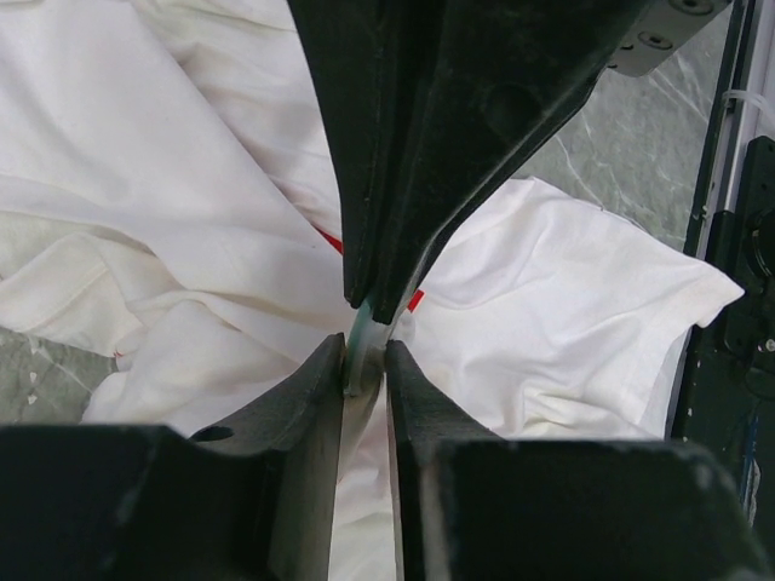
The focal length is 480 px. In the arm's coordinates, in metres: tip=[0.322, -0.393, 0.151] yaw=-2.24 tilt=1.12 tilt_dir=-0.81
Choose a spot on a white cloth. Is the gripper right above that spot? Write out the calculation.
White cloth: pixel (154, 247)
Spot straight below the gripper: (367, 349)
Offset right in the image ≈ -0.077 m
Offset up in the image ≈ 0.046 m
Image right, in the arm's axes = (cos(yaw), sin(yaw)) = (cos(-2.24), sin(-2.24)) = (-0.620, -0.784)
Image up, in the arm's axes = (-sin(yaw), cos(yaw)) = (0.784, -0.620)
Move = offset right × image right + offset up × image up = -0.077 × (-0.620, -0.784) + 0.046 × (0.784, -0.620) = (0.084, 0.032) m
Goal = tip + move = (0.322, -0.393) + (0.084, 0.032) = (0.406, -0.361) m
Distance to move = √(0.084² + 0.032²) = 0.090 m
Lined up (within 0.02 m)? 0.090 ≥ 0.02, so no
